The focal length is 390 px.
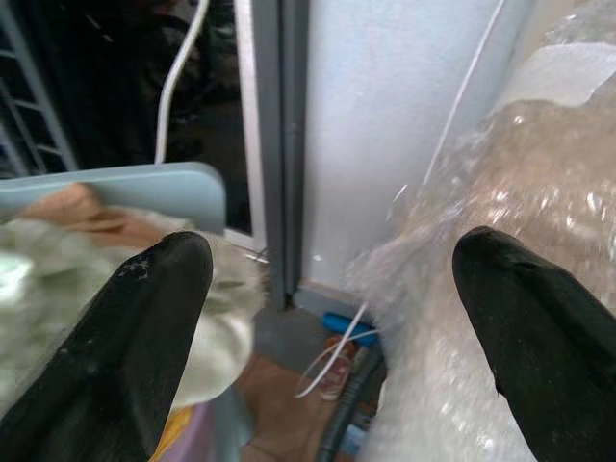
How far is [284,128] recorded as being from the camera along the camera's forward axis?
0.770 metres

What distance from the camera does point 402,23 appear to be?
61.6 cm

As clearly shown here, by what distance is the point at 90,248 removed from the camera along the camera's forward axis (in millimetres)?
270

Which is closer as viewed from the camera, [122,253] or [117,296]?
[117,296]

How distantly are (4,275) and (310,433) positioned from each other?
0.785 m

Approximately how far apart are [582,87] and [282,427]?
901 mm

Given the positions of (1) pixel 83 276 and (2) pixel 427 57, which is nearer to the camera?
(1) pixel 83 276

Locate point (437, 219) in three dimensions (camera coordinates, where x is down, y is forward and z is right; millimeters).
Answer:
(-3, 154, 49)

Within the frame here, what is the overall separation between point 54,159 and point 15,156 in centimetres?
11.0

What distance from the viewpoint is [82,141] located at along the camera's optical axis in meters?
1.145

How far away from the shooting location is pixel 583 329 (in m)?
0.060

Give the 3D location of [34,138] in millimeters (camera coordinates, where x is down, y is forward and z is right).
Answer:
(-258, 1137, -807)

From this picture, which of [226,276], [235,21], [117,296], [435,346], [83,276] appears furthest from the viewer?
[235,21]

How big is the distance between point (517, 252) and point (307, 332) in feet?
3.134

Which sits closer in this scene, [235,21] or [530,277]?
[530,277]

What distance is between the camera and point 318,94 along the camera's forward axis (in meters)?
0.748

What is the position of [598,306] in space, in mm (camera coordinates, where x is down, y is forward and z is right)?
(14, 66, 49)

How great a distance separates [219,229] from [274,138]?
358mm

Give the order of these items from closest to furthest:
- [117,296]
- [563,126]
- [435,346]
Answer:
[117,296] < [563,126] < [435,346]

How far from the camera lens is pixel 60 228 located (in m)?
0.278

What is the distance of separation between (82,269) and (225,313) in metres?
0.103

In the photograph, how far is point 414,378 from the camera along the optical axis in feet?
0.628

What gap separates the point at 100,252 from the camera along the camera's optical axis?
27.4 centimetres
